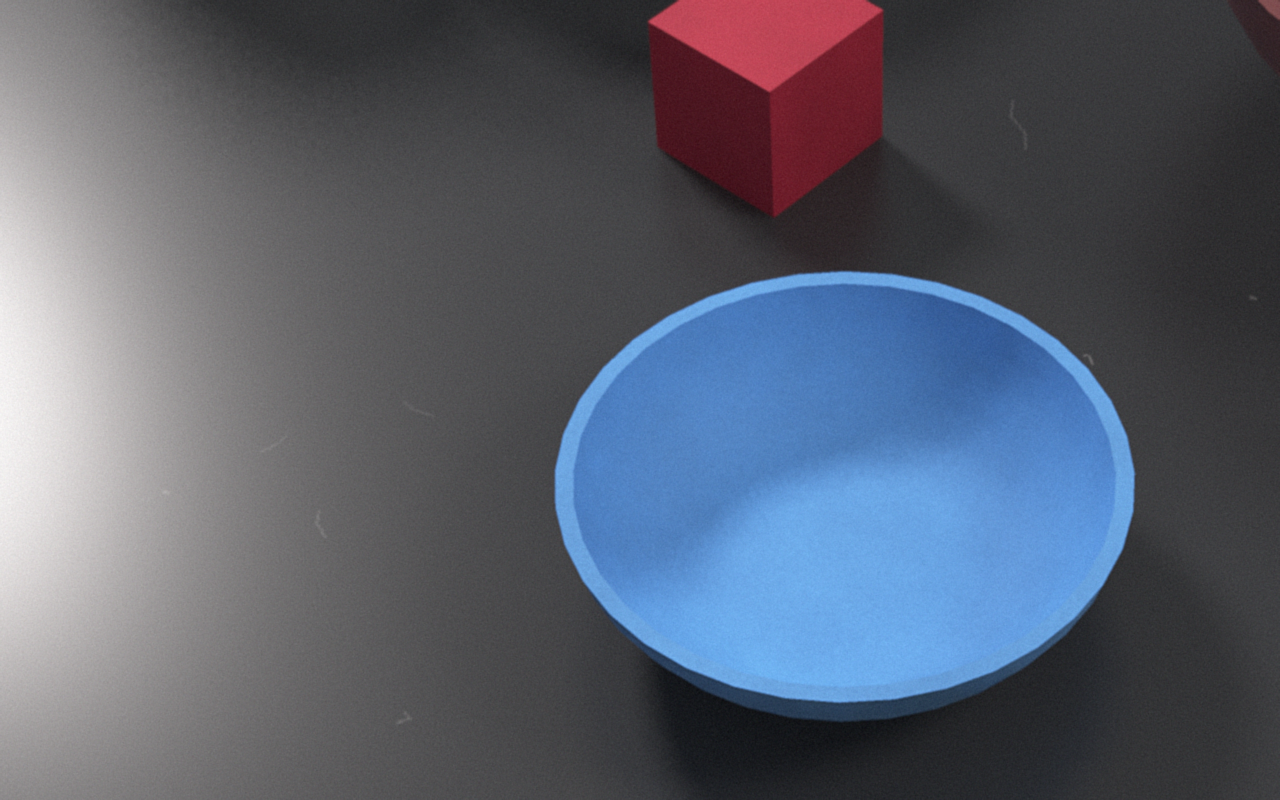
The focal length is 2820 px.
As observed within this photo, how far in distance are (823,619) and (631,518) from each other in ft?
0.124

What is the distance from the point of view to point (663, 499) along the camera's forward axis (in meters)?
0.491

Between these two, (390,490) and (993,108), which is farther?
(993,108)

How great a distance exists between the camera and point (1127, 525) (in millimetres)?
457

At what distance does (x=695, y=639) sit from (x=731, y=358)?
0.189 feet

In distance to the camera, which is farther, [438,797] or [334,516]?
[334,516]

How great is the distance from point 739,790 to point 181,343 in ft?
0.491

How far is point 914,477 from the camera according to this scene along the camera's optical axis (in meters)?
0.496

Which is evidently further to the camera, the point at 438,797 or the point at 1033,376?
the point at 1033,376

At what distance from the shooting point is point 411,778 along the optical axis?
1.517 ft

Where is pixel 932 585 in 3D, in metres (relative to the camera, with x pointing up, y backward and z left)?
(-0.032, -0.479, -0.050)

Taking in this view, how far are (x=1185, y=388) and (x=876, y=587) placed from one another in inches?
2.98

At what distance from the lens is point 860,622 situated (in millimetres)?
474

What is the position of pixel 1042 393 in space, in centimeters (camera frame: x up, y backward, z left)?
(0.1, -48.8, -7.0)

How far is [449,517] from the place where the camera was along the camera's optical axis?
19.74 inches

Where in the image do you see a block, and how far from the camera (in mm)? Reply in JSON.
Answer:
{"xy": [767, 91], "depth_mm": 528}

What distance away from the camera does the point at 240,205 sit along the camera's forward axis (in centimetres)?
56.2

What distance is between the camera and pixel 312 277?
546mm
